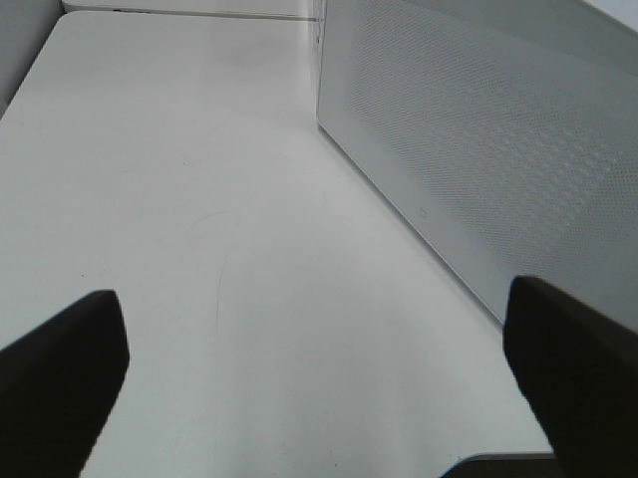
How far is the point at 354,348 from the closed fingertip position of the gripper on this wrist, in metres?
0.27

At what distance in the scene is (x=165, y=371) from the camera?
36.1cm

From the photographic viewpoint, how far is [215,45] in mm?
639

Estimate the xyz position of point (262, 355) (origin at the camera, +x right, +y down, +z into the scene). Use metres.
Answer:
(-0.041, 0.104, 0.374)

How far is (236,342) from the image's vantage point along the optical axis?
0.38 meters

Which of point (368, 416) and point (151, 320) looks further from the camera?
point (151, 320)

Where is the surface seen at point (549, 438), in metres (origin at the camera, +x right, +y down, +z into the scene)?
(0.050, 0.048, 0.107)

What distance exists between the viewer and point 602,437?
89 mm

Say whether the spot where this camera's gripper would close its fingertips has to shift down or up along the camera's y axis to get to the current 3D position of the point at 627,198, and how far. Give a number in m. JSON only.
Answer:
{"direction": "up", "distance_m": 0.042}

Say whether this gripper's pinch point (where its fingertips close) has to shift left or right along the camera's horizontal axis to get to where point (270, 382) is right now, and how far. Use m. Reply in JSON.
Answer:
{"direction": "left", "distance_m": 0.034}

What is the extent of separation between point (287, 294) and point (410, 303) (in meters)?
0.10

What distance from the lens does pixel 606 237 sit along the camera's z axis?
0.28m

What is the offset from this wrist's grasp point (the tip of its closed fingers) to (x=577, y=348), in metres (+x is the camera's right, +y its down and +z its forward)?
(0.050, -0.006, -0.025)

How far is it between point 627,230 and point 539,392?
203 millimetres

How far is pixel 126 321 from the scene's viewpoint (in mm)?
385

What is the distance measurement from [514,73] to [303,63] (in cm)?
37.0

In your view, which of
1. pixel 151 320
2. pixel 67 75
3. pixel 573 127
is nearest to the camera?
pixel 573 127

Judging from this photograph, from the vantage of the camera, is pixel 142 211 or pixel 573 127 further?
pixel 142 211

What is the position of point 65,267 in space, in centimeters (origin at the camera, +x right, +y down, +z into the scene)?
(-21.0, 4.2, 41.3)

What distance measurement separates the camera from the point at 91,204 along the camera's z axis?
18.03 inches

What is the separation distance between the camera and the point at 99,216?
44.9 centimetres

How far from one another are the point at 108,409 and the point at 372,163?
38.7 centimetres

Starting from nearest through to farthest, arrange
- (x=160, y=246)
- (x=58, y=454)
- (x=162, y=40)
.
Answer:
(x=58, y=454) → (x=160, y=246) → (x=162, y=40)

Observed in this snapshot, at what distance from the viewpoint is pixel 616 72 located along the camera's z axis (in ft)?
0.81

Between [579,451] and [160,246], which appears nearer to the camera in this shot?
[579,451]

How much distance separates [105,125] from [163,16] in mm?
231

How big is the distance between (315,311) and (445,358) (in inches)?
4.20
